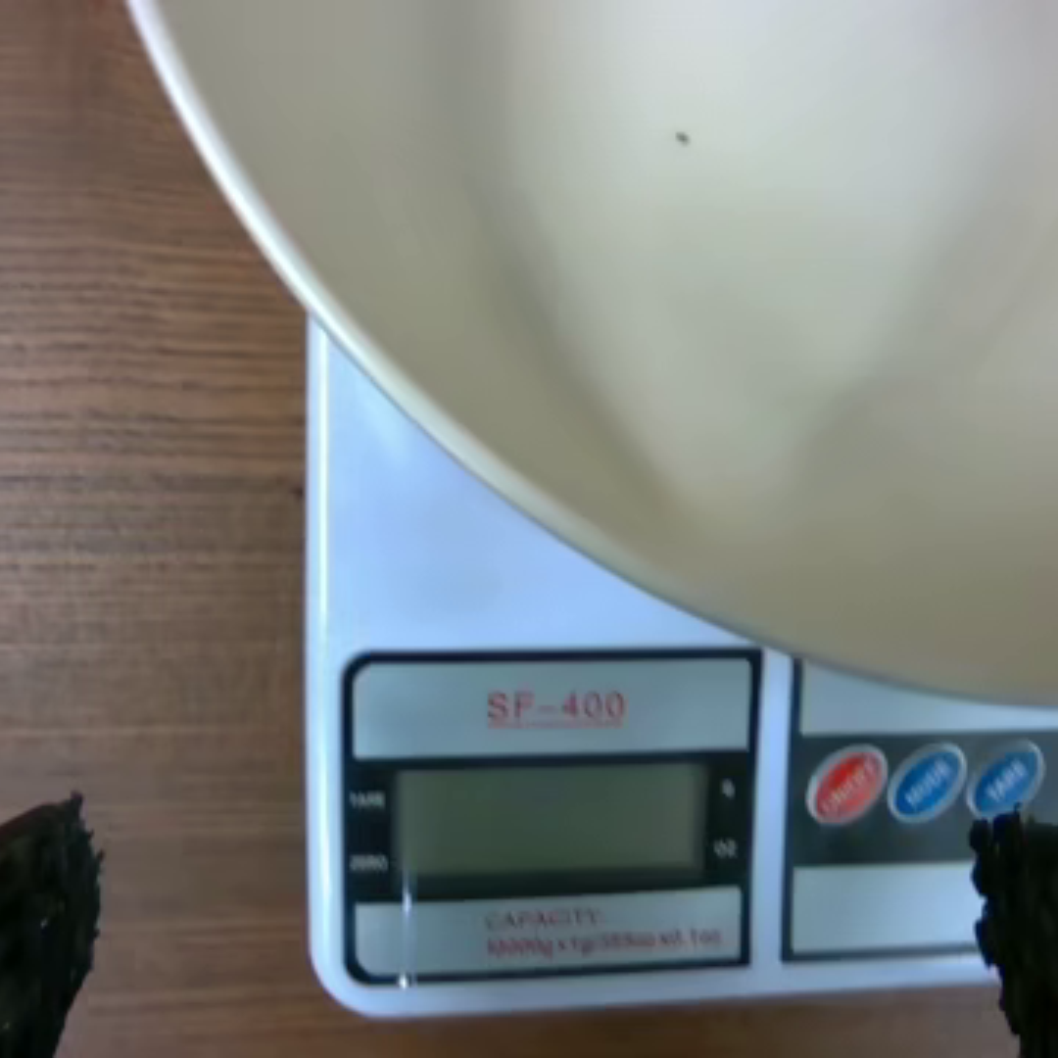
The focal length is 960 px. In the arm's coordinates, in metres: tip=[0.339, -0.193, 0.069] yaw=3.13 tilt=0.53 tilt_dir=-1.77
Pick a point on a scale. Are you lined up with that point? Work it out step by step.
Scale: at (639, 812)
Spot straight below the gripper: (516, 765)
Error right in the picture ≈ 0.021 m
Error up in the picture ≈ -0.008 m
Picture right, in the arm's axes = (cos(yaw), sin(yaw)) = (cos(3.13), sin(3.13)) = (-1.000, 0.012)
Picture up, in the arm's axes = (-sin(yaw), cos(yaw)) = (-0.012, -1.000)
Move = error right * picture right + error up * picture up = 0.021 * (-1.000, 0.012) + (-0.008) * (-0.012, -1.000) = (-0.021, 0.008) m
Target = tip + move = (0.339, -0.193) + (-0.021, 0.008) = (0.318, -0.185) m
Length of the move = sqrt((-0.021)^2 + 0.008^2) = 0.022 m
Lined up (within 0.02 m)? 0.022 >= 0.02, so no
